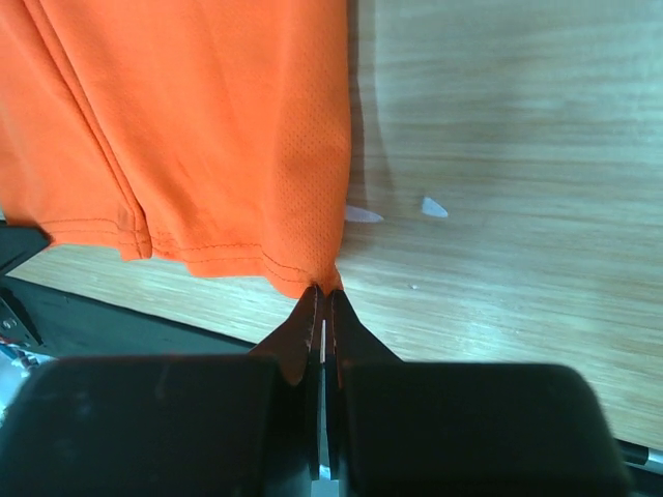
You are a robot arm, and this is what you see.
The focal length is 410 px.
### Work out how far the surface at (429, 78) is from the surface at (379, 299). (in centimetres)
9.2

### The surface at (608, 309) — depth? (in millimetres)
131

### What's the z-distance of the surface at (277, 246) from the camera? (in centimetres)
14.6

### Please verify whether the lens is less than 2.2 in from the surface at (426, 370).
yep

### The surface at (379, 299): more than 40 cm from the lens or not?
nope

